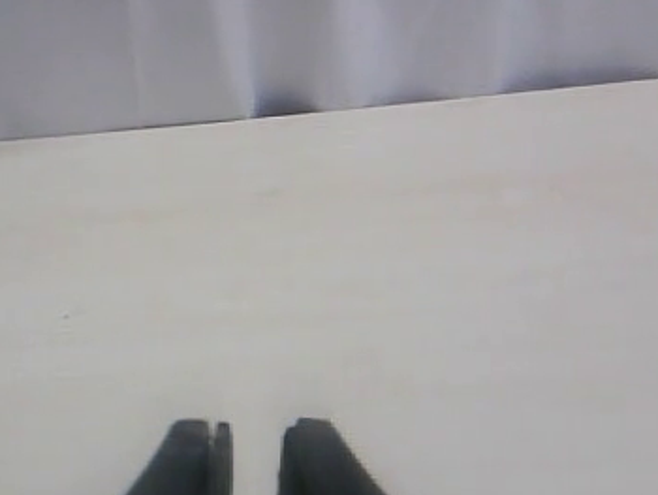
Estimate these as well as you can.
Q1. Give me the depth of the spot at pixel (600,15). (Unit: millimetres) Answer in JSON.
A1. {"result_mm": 695}

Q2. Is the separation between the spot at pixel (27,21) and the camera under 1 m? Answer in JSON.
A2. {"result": true}

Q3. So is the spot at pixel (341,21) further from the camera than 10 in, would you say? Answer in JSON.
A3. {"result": true}

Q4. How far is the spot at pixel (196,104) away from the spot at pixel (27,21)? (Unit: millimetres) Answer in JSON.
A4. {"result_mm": 125}

